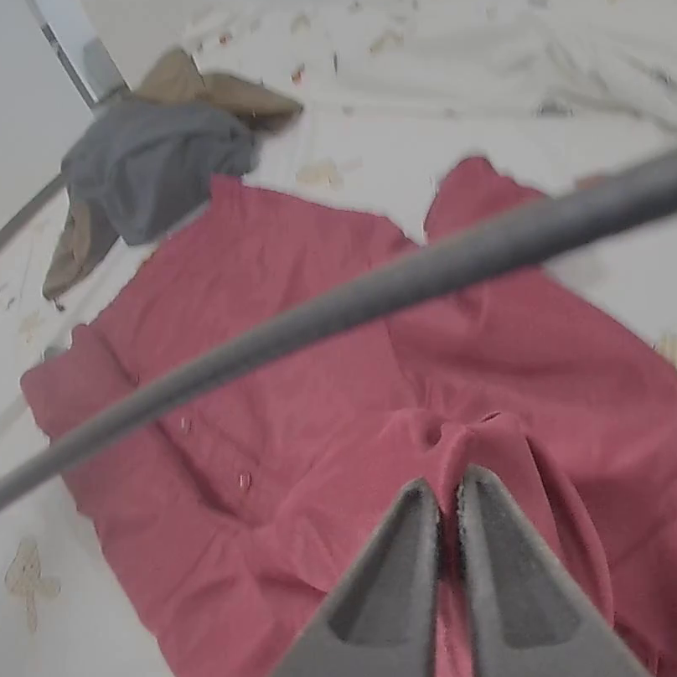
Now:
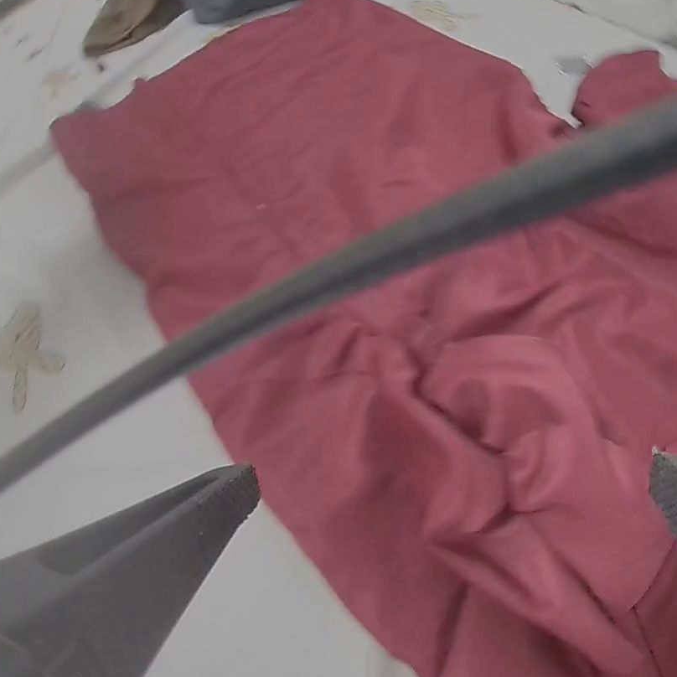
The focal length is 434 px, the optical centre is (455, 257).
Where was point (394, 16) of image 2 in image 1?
[278, 197]
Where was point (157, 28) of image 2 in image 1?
[99, 259]
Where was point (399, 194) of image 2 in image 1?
[285, 385]
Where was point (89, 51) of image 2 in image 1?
[49, 294]
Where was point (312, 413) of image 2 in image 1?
[237, 613]
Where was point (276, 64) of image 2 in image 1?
[190, 274]
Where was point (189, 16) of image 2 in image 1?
[122, 241]
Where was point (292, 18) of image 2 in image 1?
[202, 222]
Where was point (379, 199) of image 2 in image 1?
[270, 394]
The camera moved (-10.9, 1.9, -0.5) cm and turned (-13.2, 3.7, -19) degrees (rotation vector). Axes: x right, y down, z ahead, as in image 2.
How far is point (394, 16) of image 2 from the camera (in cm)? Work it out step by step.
Match in image 1: (278, 197)
Lens distortion: too large to triangulate
Depth ≈ 41.2 cm
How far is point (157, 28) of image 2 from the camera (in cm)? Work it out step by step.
Match in image 1: (99, 259)
Lens distortion: too large to triangulate
Depth ≈ 47.3 cm
